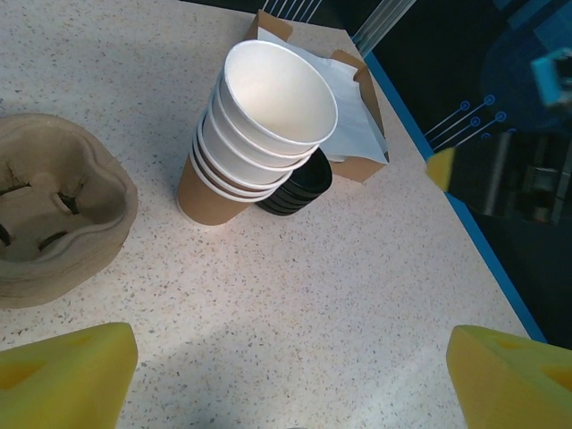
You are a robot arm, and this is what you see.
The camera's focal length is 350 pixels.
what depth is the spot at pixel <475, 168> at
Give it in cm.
25.5 centimeters.
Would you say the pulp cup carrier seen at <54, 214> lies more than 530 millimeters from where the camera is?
no
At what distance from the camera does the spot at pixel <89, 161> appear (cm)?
About 24.0 centimeters from the camera.
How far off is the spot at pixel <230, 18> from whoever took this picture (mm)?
The spot at pixel <230, 18> sits about 548 millimeters away.
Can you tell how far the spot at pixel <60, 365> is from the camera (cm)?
Roughly 6.8 centimeters.
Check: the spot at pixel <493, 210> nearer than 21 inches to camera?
yes
